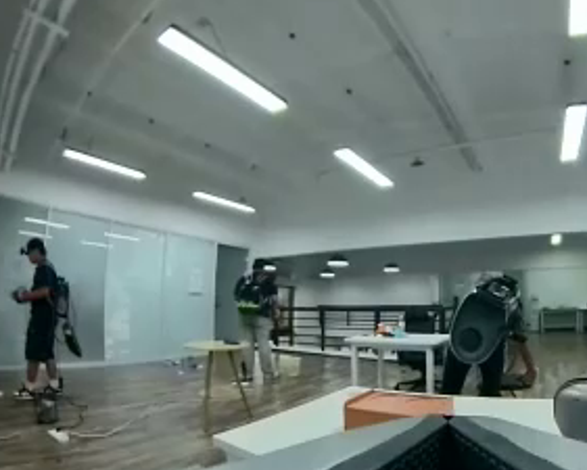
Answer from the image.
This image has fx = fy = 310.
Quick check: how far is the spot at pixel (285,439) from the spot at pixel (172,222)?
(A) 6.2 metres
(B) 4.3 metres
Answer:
A
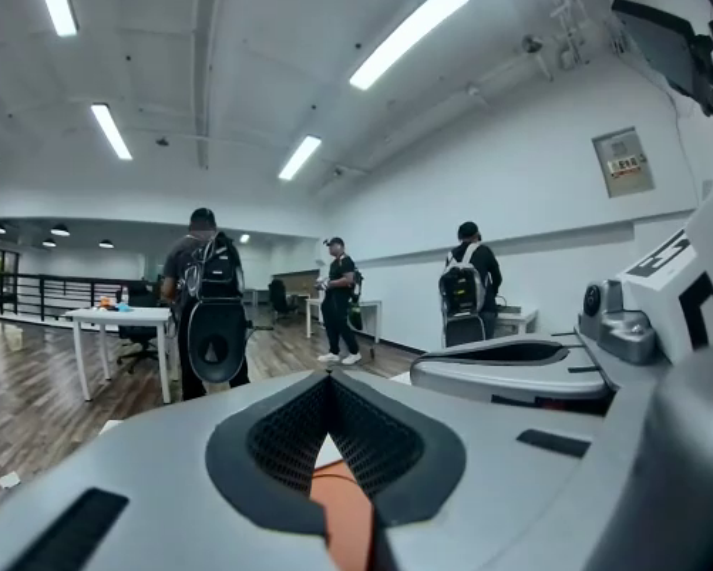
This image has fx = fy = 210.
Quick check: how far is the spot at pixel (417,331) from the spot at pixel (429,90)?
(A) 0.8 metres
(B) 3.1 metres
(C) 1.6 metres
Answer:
B
